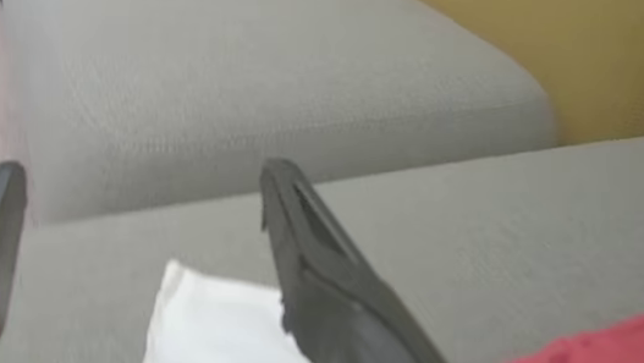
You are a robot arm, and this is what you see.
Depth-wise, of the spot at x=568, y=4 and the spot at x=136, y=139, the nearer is the spot at x=136, y=139.
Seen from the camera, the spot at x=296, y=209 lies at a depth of 3.8 in.
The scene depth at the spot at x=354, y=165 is 24.2 in.
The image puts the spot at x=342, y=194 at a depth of 18.0 in.
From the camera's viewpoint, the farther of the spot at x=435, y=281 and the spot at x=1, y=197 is the spot at x=435, y=281.
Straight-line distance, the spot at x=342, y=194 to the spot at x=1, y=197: 14.8 in.
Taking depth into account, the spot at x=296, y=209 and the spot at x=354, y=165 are 20.4 in apart.
